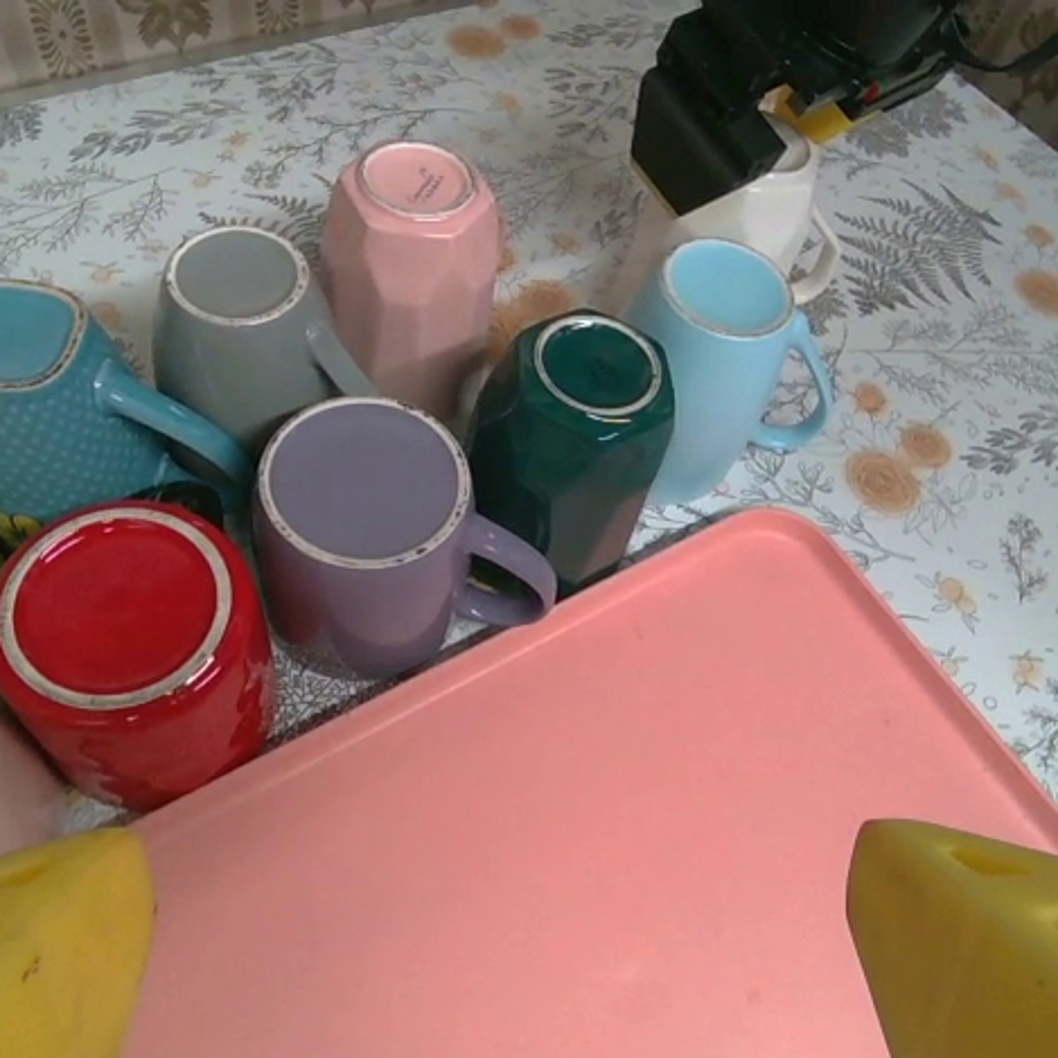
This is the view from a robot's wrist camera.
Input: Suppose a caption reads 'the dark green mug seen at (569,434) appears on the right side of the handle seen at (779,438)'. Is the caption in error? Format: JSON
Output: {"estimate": "yes"}
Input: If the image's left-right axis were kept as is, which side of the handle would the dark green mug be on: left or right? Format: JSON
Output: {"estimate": "left"}
